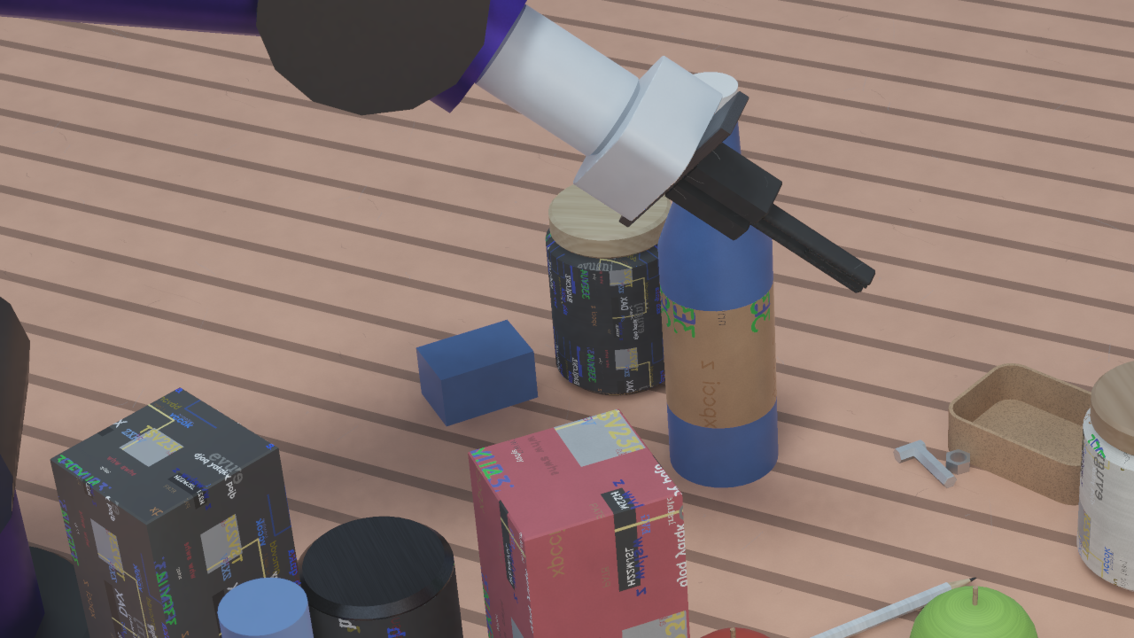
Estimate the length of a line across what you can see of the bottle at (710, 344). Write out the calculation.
True span ≈ 5.9 cm
Opposite edges: (664, 346), (774, 342)
Apparent span = √((774 − 664)² + (346 − 342)²) = 110 px
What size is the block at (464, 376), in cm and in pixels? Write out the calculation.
True span ≈ 6.9 cm
Opposite edges: (421, 390), (533, 355)
Apparent span = √((533 − 421)² + (390 − 355)²) = 117 px
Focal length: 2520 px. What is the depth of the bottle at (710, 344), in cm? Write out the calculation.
Depth = focal length × true span / apparent span = 2520 × 5.9 / 110 = 135.2 cm
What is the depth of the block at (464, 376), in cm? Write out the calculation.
Depth = focal length × true span / apparent span = 2520 × 6.9 / 117 = 148.6 cm
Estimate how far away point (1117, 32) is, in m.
1.780
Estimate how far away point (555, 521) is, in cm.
102.9
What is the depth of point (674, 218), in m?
1.302
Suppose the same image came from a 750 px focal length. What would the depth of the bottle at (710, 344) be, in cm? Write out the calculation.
Depth = focal length × true span / apparent span = 750 × 5.9 / 110 = 40.2 cm
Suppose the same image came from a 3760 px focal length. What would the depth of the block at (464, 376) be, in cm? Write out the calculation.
Depth = focal length × true span / apparent span = 3760 × 6.9 / 117 = 221.7 cm
